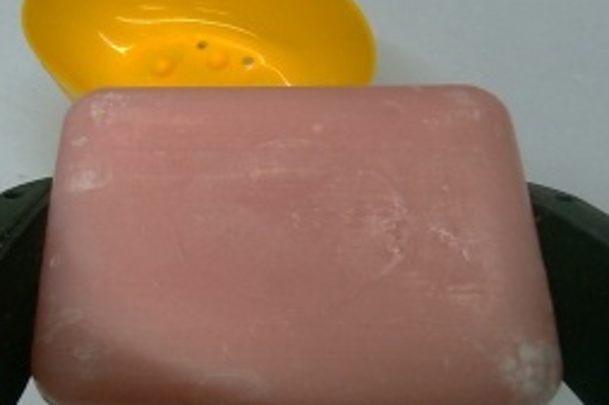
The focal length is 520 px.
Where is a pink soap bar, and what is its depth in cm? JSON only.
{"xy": [296, 269], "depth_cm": 7.1}
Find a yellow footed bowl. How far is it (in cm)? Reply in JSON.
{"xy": [164, 5], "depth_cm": 20.0}
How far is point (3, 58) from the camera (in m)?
0.257
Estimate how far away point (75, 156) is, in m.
0.080
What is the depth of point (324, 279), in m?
0.071
